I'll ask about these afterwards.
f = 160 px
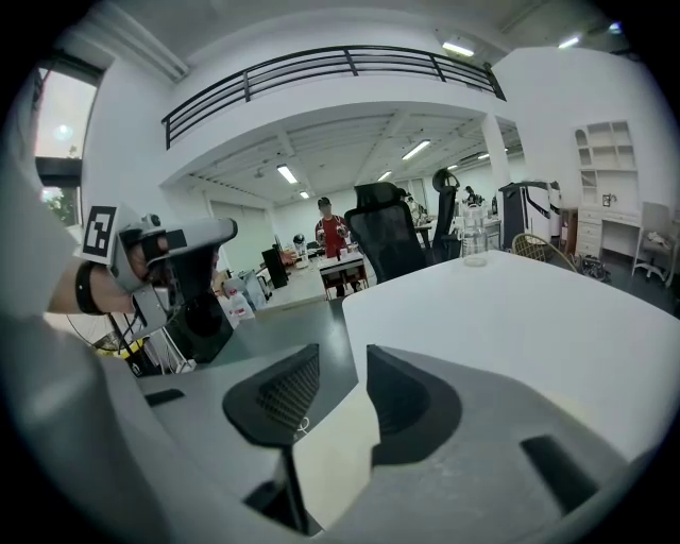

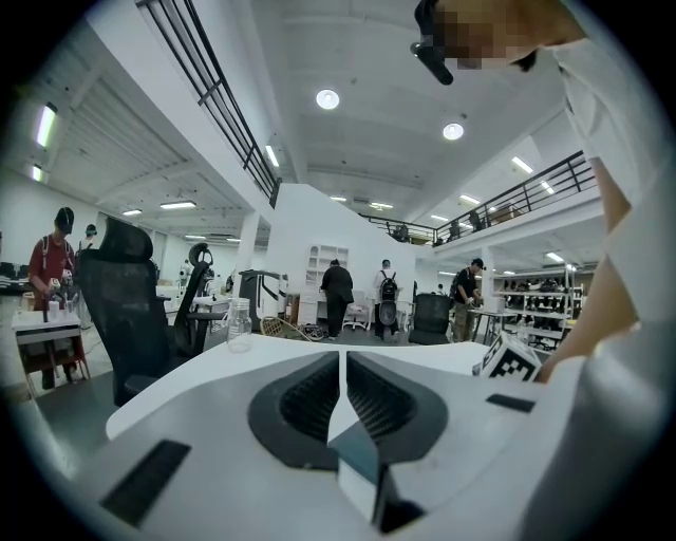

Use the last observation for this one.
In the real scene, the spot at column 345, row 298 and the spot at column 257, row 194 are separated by 2.77 meters, point to point.
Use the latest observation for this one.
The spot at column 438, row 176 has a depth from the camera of 5.35 meters.
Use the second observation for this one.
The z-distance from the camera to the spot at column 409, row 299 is 4.16 meters.
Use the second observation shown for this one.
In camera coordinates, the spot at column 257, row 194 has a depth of 2.91 meters.
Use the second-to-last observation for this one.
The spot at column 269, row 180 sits 3.81 meters from the camera.
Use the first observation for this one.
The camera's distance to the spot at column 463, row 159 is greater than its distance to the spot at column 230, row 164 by 1.80 meters.
